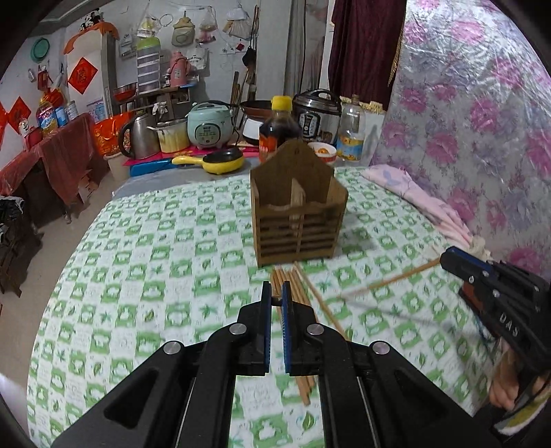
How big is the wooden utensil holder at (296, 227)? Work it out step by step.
Physical size ≈ 20.6 cm
Edges: (295, 137), (303, 260)
Size in pixels = √((303 − 295)² + (260 − 137)²) = 123 px
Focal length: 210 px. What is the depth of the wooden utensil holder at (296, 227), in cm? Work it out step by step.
Depth = focal length × physical size / size in pixels = 210 × 20.6 / 123 = 35.2 cm
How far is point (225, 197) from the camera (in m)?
0.54
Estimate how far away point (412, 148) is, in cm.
57.4
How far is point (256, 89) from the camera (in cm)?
182.3
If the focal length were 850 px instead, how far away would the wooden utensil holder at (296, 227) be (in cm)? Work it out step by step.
Depth = focal length × physical size / size in pixels = 850 × 20.6 / 123 = 142.4 cm
